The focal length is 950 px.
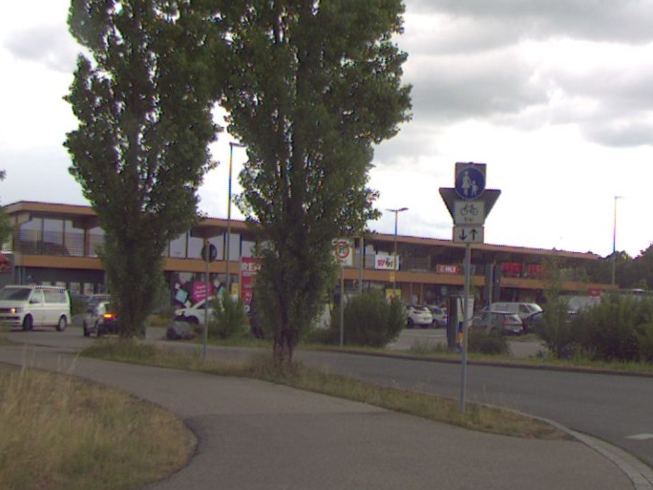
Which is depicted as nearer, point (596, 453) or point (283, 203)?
point (596, 453)

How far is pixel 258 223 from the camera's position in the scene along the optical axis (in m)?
17.5

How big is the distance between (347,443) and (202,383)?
5.73m

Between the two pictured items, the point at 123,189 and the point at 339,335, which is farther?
the point at 339,335

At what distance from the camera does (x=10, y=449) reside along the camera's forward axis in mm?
7392

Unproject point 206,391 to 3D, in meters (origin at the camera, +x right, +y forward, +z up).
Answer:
(-1.73, 13.65, -2.04)

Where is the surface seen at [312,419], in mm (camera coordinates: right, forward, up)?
(-154, 10920, -1956)

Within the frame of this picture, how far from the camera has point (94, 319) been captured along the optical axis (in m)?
35.9

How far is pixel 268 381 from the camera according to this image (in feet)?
51.0

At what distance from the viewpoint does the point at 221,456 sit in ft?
27.6

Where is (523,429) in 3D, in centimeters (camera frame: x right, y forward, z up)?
(231, 1094, -207)

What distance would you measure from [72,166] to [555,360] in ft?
42.3

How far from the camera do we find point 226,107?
17.2m

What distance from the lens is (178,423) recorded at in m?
10.6

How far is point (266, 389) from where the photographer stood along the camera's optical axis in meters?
14.4

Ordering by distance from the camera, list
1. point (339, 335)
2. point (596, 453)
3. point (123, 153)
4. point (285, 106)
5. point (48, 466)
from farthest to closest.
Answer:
1. point (339, 335)
2. point (123, 153)
3. point (285, 106)
4. point (596, 453)
5. point (48, 466)

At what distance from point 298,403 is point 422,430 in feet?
8.57

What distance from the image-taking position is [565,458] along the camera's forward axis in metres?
8.94

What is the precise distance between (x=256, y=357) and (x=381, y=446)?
28.1 feet

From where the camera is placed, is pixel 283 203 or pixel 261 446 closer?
pixel 261 446

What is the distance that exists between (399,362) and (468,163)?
35.3 ft

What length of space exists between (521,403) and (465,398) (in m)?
0.90

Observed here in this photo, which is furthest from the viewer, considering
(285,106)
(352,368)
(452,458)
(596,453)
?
(352,368)
